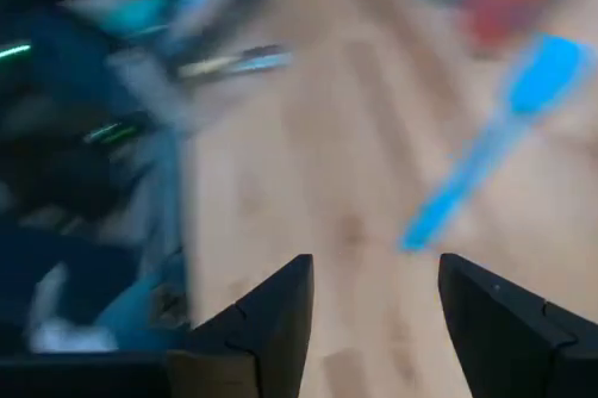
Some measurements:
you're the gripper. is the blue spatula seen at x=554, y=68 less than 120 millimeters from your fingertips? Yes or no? no
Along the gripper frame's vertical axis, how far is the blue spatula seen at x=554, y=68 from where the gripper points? up: 48 millimeters
